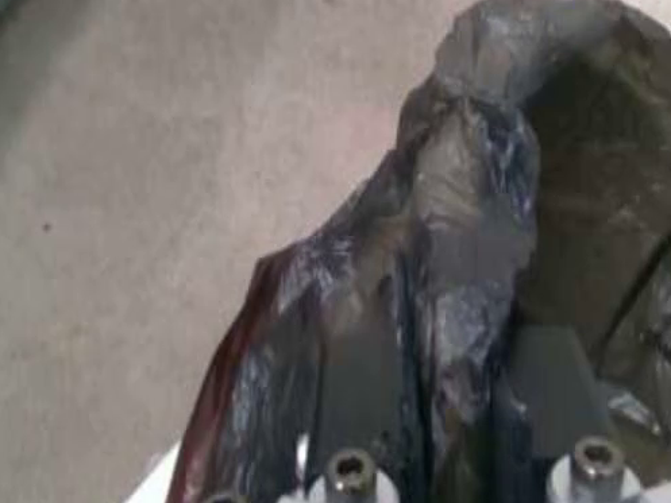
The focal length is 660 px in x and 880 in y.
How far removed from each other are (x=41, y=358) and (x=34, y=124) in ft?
0.651

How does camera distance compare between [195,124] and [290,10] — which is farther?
[290,10]

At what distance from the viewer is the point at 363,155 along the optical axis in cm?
68.0

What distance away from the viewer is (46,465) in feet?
1.518

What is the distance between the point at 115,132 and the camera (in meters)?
0.639

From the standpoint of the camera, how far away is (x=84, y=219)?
57.9 cm

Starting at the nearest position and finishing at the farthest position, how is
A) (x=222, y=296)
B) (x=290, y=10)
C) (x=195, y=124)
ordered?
(x=222, y=296)
(x=195, y=124)
(x=290, y=10)

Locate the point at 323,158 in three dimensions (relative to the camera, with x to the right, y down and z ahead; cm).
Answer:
(-1.0, -6.8, 66.6)

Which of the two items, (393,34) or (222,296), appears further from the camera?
(393,34)

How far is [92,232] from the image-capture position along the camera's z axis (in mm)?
574

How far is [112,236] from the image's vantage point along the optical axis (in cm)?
57.5

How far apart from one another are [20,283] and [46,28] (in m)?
0.249

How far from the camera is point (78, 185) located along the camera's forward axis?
598 millimetres

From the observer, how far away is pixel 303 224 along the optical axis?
2.018 feet

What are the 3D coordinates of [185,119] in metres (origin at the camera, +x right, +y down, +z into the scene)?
(-0.144, -0.095, 0.663)

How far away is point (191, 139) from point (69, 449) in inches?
10.30

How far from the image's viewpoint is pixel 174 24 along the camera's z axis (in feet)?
2.408

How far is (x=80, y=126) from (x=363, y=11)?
34.6 cm

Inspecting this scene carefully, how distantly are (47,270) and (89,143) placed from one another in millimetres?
116

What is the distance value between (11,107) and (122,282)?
7.45 inches

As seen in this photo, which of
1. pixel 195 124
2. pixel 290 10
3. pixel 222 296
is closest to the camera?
pixel 222 296

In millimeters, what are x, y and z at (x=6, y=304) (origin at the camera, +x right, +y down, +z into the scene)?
(-251, 31, 524)

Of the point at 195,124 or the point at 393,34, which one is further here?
the point at 393,34
